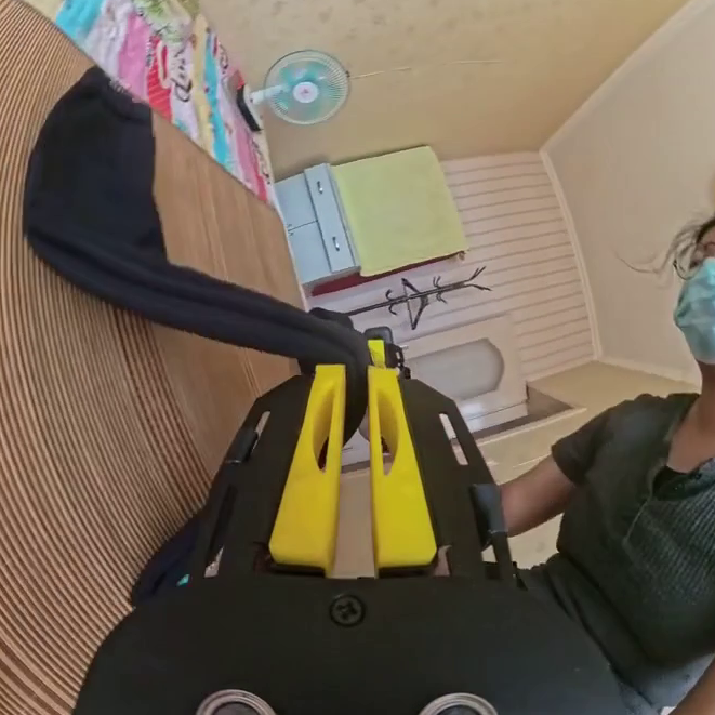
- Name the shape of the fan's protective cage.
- Round
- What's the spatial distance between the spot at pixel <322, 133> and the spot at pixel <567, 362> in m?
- 3.44 m or so.
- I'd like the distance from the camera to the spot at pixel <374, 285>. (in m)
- About 2.83 m from the camera.
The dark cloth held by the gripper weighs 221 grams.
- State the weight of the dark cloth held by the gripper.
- 221 grams
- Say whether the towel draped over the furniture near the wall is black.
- No, that towel is yellow-green.
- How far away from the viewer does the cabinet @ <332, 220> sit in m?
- Estimated at 2.30 m.
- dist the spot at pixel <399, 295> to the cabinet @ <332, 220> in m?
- The distance is about 0.94 m.
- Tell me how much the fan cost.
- The photo doesn't show what the fan cost.
